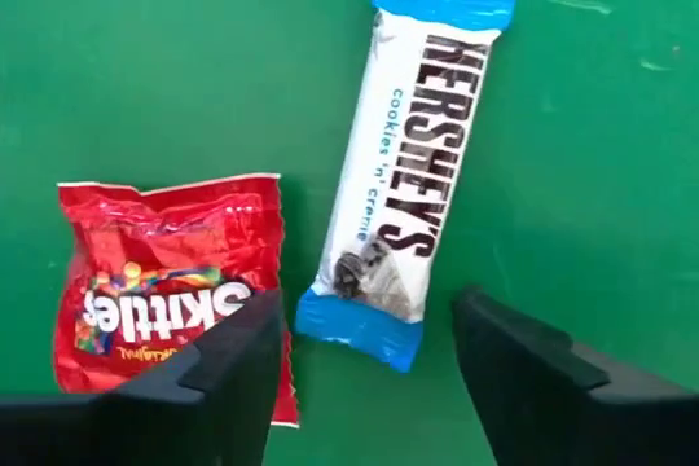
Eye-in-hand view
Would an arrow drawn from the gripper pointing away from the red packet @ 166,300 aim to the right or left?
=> Right
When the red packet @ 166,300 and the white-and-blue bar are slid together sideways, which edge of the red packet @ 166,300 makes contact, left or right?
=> Right
